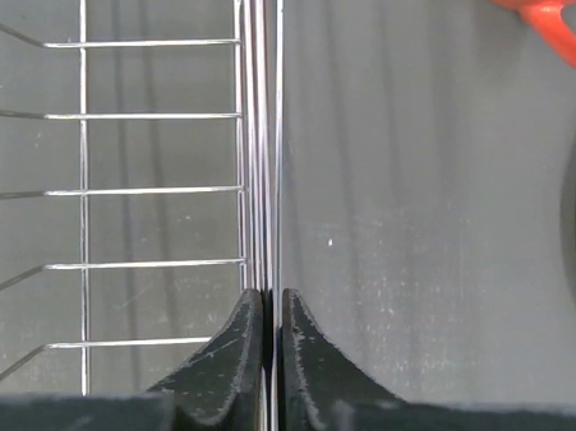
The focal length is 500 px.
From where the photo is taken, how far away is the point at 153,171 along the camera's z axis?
0.231 m

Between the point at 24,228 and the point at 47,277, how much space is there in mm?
25

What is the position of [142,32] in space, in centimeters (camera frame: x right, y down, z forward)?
(-6.7, -8.4, 23.1)

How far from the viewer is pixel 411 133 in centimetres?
23.3

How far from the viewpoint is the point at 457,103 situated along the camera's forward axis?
0.767 ft

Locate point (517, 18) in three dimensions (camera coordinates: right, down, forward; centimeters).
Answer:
(10.7, -9.2, 23.4)

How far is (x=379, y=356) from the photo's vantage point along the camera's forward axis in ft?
0.765

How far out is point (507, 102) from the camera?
0.234 metres

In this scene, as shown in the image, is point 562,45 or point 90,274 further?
point 90,274

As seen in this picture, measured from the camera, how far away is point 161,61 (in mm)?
231

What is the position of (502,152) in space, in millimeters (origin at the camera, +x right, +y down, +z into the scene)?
(100, -29, 234)

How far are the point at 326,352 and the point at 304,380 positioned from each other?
1.5cm

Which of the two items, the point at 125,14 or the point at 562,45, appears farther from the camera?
the point at 125,14

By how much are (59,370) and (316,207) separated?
0.467 feet

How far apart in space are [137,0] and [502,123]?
178 mm

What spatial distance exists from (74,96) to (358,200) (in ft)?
0.456

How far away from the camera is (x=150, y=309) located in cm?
23.1

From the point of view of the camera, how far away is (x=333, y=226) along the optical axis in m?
0.233

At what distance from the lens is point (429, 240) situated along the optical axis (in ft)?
0.766

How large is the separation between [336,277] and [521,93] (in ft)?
0.400
